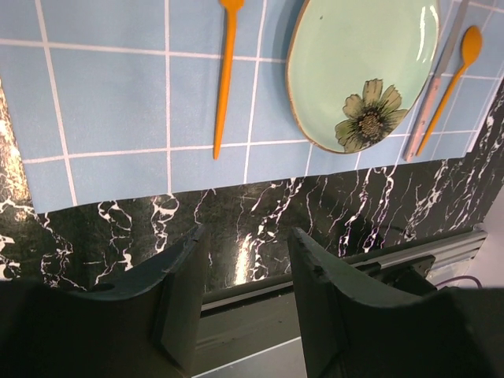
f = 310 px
Prompt: With 12 o'clock as straight ahead, which is closer to the direction of the pale green flower-printed plate @ x=361, y=54 for a viewer in front of the camera looking back at it: 3 o'clock or 9 o'clock?
Response: 9 o'clock

Prompt: Suppose the image is mirrored so that its top and bottom trade places. Is the pale green flower-printed plate @ x=361, y=54 then on the left or right side?
Response: right

